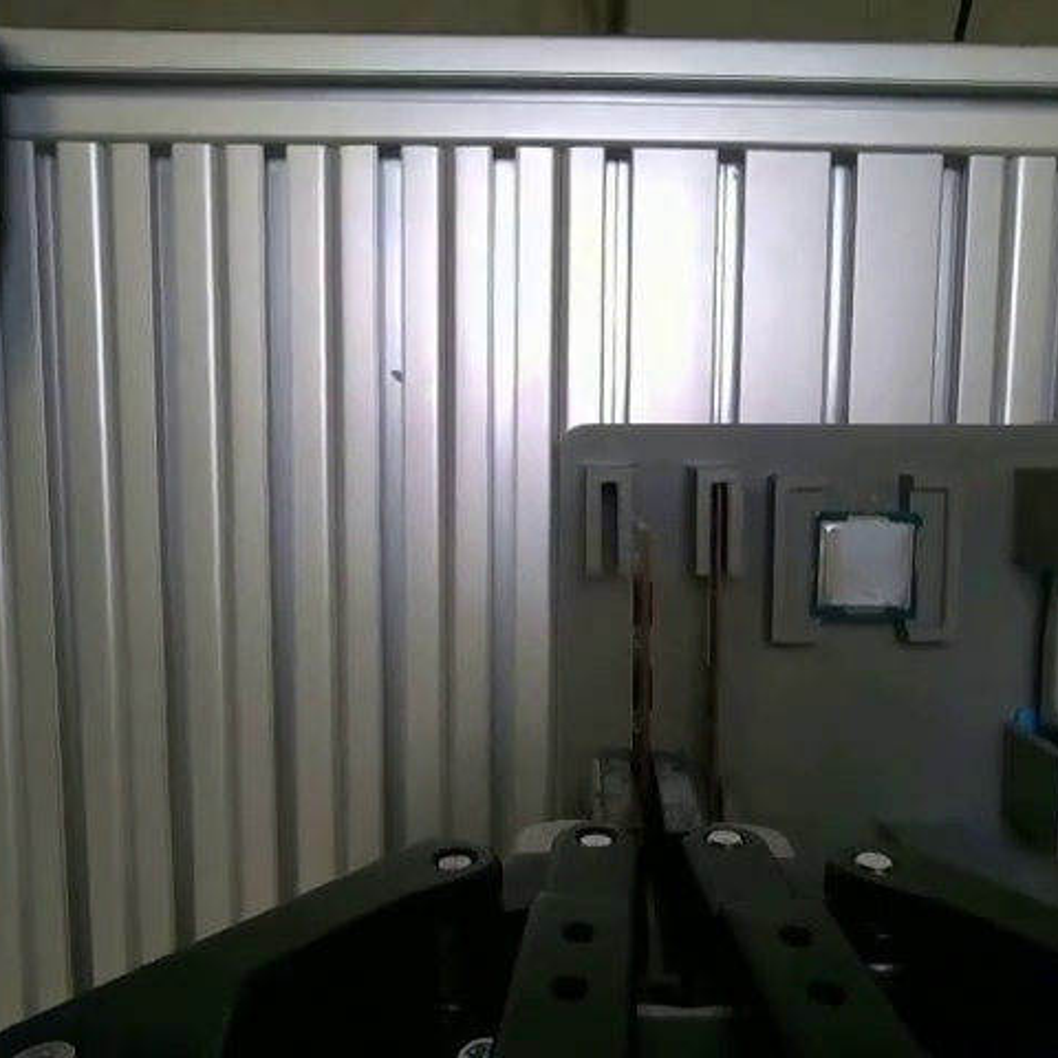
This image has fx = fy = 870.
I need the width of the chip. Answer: 3.2 cm
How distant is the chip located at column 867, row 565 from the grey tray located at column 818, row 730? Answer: 6.3 cm
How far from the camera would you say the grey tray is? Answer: 31.0 cm
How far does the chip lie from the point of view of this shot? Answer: 29.3 cm
